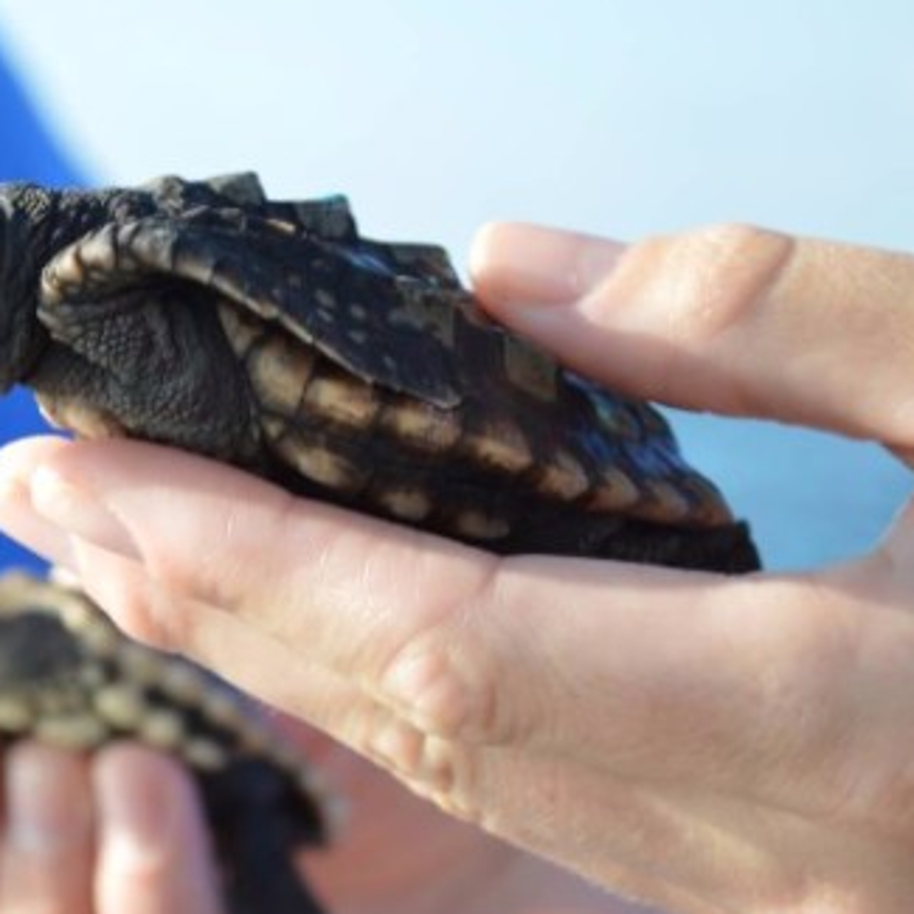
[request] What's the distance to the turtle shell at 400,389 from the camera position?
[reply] 29.7 centimeters.
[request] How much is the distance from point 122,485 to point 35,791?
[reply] 14.5 centimeters.
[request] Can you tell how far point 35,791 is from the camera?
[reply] 43.3 centimeters.
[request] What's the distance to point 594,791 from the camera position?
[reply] 30.3 centimeters.
